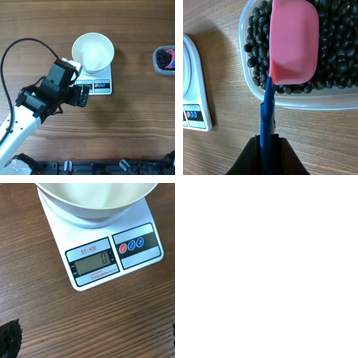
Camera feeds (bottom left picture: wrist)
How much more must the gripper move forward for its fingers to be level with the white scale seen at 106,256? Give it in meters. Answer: 0.159 m.
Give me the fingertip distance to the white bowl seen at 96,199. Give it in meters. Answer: Around 0.202 m to the white bowl seen at 96,199.
